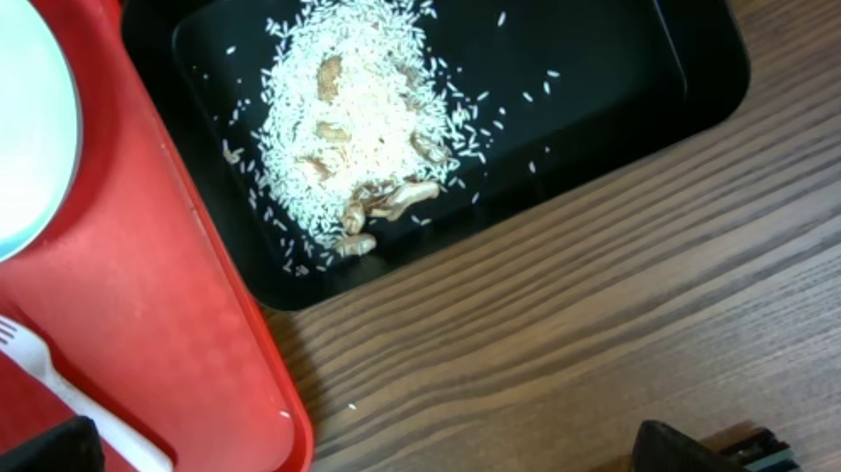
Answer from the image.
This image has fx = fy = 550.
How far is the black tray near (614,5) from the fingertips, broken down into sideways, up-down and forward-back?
12.9 cm right, 6.5 cm up, 24.3 cm forward
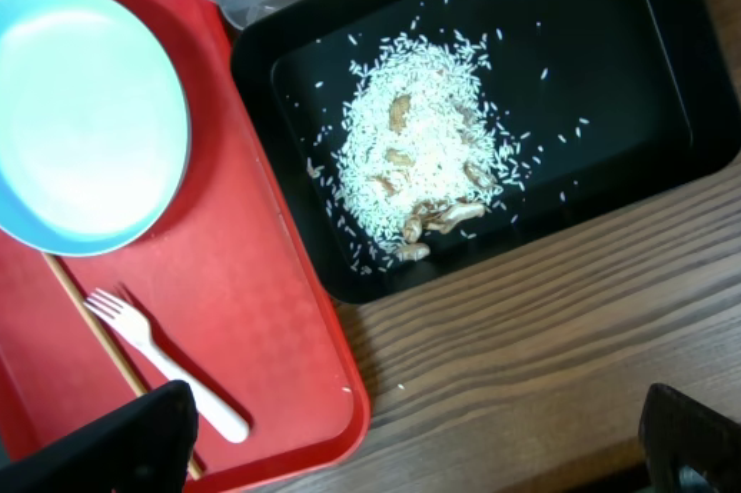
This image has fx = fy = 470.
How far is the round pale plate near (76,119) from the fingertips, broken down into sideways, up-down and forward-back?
25.0 cm left, 0.9 cm up, 26.5 cm forward
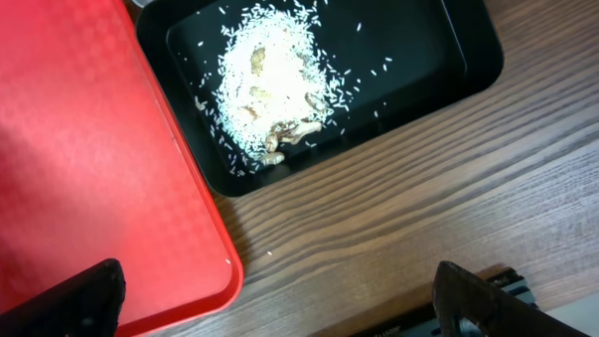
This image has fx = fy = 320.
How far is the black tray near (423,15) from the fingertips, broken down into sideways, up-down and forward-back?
12.9 cm right, 6.8 cm up, 24.4 cm forward
